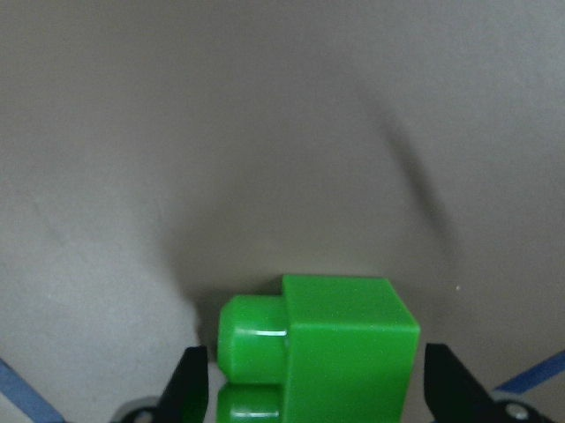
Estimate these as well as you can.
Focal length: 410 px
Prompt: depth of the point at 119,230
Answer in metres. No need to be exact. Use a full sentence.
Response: The point at 119,230 has a depth from the camera of 0.13 metres.

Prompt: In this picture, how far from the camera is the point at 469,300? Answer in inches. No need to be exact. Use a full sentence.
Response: The distance between the lens and the point at 469,300 is 6 inches.

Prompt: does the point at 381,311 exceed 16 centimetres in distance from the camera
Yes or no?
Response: no

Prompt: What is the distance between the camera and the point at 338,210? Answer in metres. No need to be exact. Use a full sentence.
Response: From the viewpoint of this photo, the point at 338,210 is 0.14 metres away.

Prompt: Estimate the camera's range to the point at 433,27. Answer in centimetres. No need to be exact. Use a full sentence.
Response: From the lens, the point at 433,27 is about 12 centimetres away.

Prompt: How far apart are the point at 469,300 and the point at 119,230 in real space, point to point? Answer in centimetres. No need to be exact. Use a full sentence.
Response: In the real scene, the point at 469,300 and the point at 119,230 are separated by 13 centimetres, point to point.

